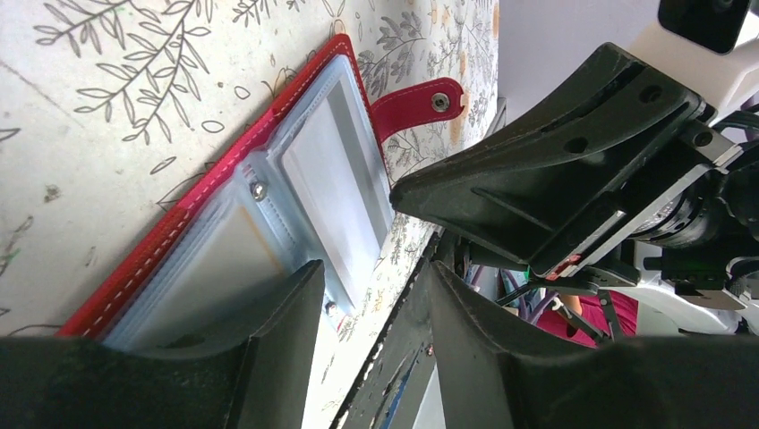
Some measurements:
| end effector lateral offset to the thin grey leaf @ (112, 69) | left 5.5 cm |
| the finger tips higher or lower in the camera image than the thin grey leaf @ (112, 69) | lower |
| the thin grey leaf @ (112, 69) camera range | 8.1 cm |
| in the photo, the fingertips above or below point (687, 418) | above |
